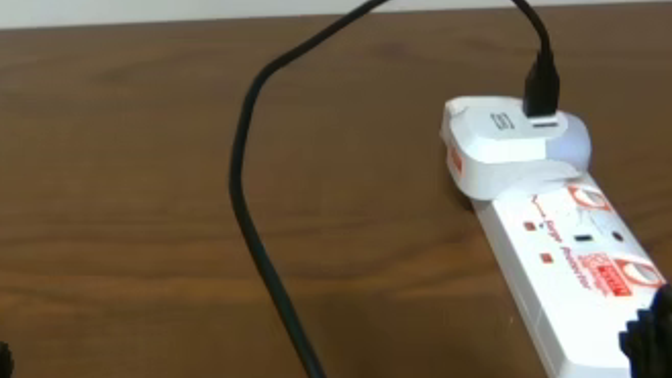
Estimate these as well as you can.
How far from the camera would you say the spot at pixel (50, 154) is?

437 mm.

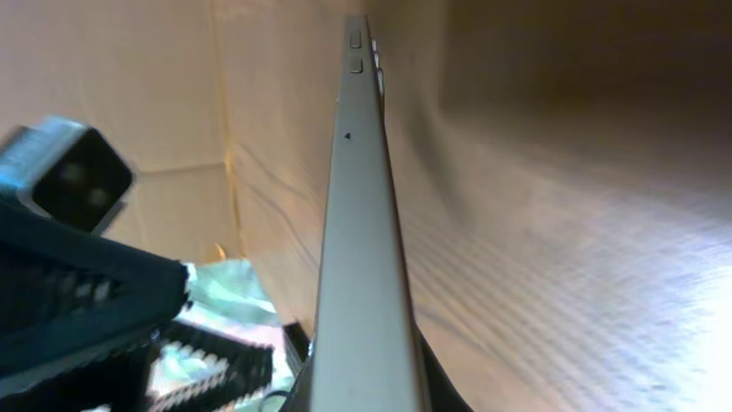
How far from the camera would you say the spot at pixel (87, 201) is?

173 mm.

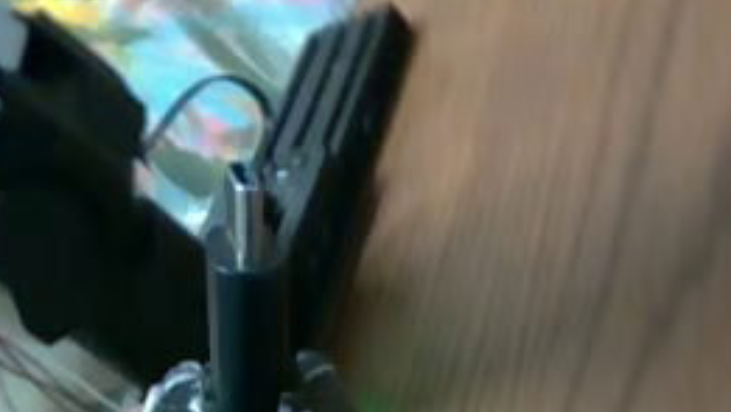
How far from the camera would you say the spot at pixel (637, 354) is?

297 mm.

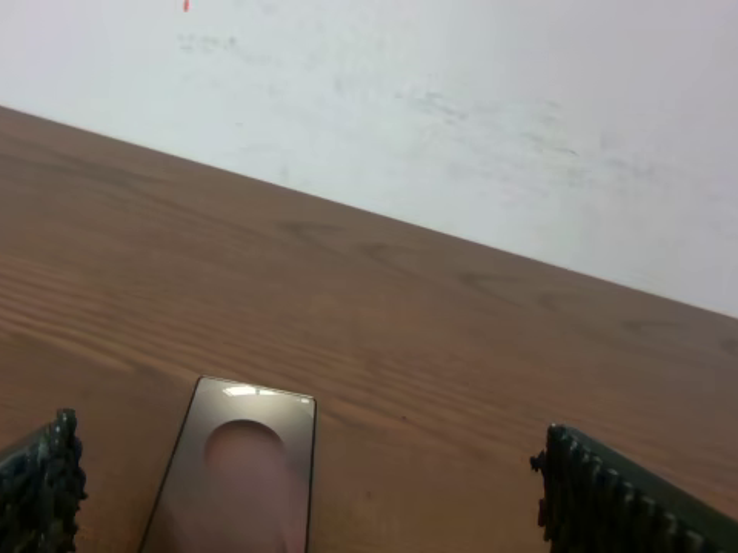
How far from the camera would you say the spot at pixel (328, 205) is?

605 mm.

